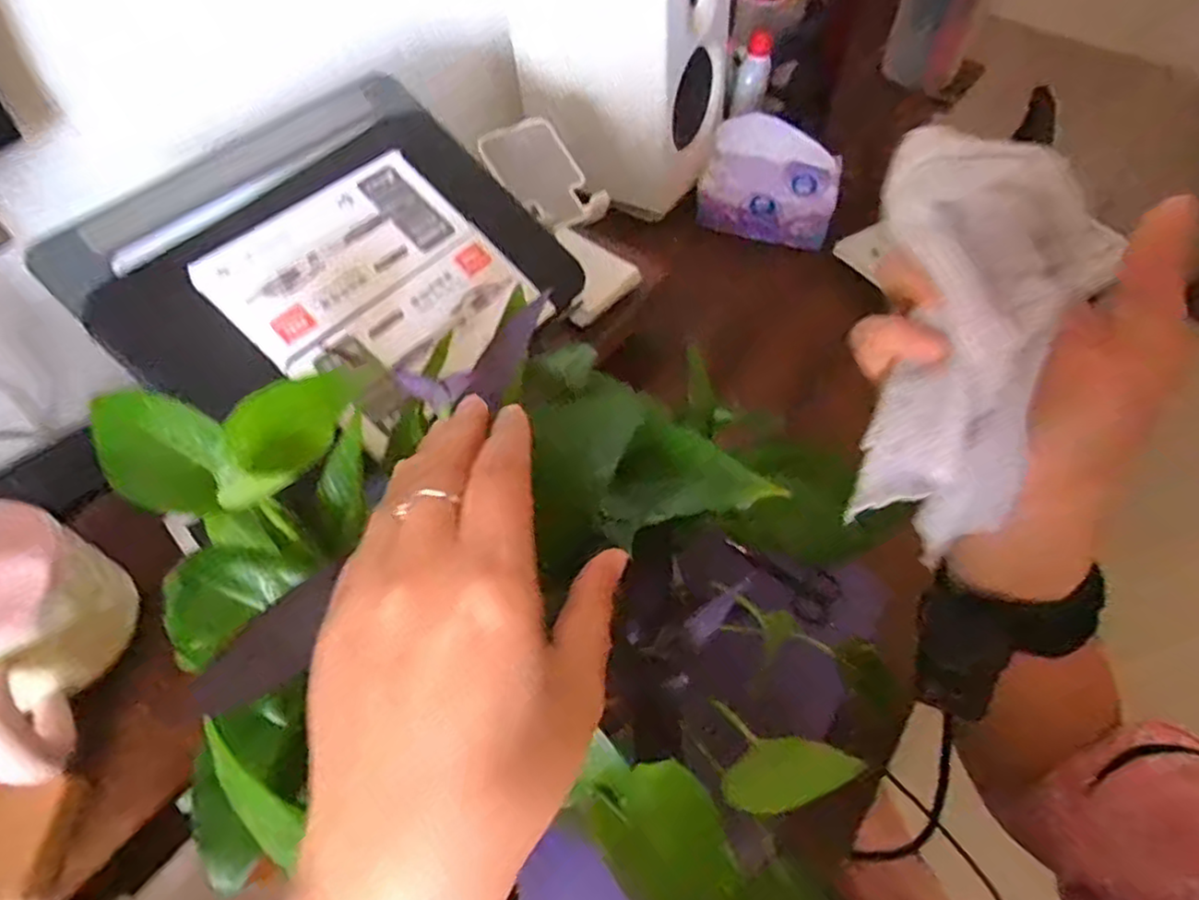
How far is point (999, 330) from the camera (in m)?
0.217
